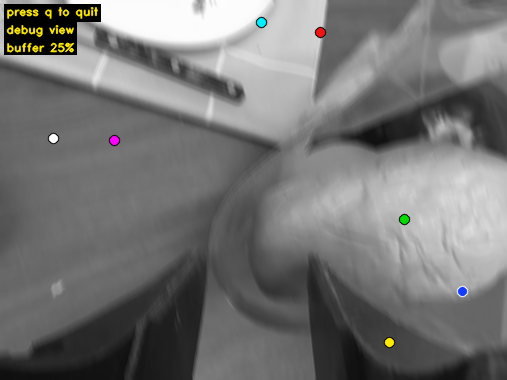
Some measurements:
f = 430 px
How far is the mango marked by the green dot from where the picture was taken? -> 13.8 centimeters.
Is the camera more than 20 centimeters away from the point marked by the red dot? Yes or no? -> Yes.
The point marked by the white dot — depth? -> 29.7 centimeters.
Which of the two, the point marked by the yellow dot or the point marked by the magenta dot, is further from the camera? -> The point marked by the magenta dot.
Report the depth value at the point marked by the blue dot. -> 14.1 centimeters.
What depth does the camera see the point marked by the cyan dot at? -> 37.1 centimeters.
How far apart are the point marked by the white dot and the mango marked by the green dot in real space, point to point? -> 24.8 centimeters.
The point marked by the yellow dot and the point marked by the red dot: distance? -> 35.4 centimeters.
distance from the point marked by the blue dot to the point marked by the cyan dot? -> 29.9 centimeters.
